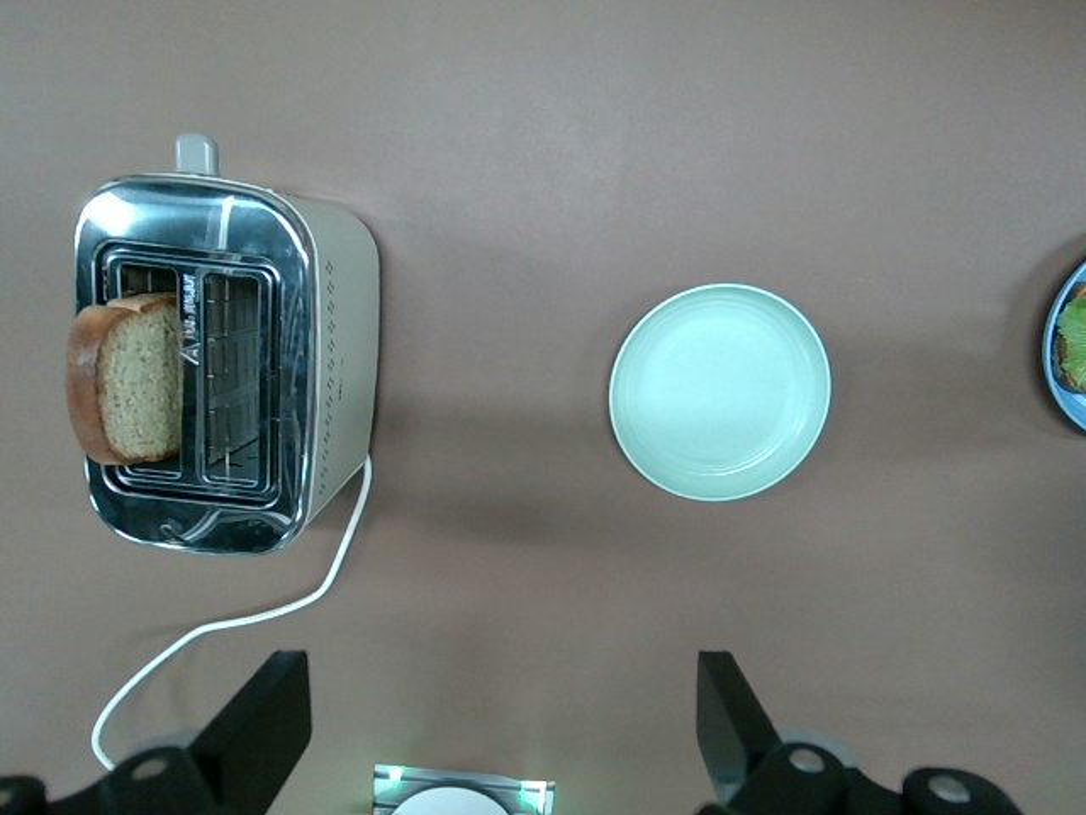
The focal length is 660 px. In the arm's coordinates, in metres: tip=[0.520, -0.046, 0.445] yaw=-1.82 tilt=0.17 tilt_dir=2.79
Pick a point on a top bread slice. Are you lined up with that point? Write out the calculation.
Top bread slice: at (123, 382)
Spot straight below the gripper: (544, 357)
Offset right in the image ≈ -0.252 m
Offset up in the image ≈ 0.025 m (measured in the arm's xy plane; from this camera angle, the point appears below the landing spot)
Image right, in the arm's axes = (cos(yaw), sin(yaw)) = (cos(-1.82), sin(-1.82)) = (-0.247, -0.969)
Image up, in the arm's axes = (-sin(yaw), cos(yaw)) = (0.969, -0.247)
Move = offset right * image right + offset up * image up = -0.252 * (-0.247, -0.969) + 0.025 * (0.969, -0.247) = (0.086, 0.238) m
New position = tip + move = (0.520, -0.046) + (0.086, 0.238) = (0.606, 0.192) m
Distance to move = sqrt(0.086^2 + 0.238^2) = 0.253 m
Lined up (within 0.02 m)? 0.253 >= 0.02, so no
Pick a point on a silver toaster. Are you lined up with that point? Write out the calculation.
Silver toaster: at (268, 272)
Spot straight below the gripper: (544, 357)
Offset right in the image ≈ -0.167 m
Offset up in the image ≈ 0.088 m
Image right, in the arm's axes = (cos(yaw), sin(yaw)) = (cos(-1.82), sin(-1.82)) = (-0.247, -0.969)
Image up, in the arm's axes = (-sin(yaw), cos(yaw)) = (0.969, -0.247)
Move = offset right * image right + offset up * image up = -0.167 * (-0.247, -0.969) + 0.088 * (0.969, -0.247) = (0.127, 0.140) m
New position = tip + move = (0.520, -0.046) + (0.127, 0.140) = (0.647, 0.094) m
Distance to move = sqrt(0.127^2 + 0.140^2) = 0.189 m
Lined up (within 0.02 m)? 0.189 >= 0.02, so no
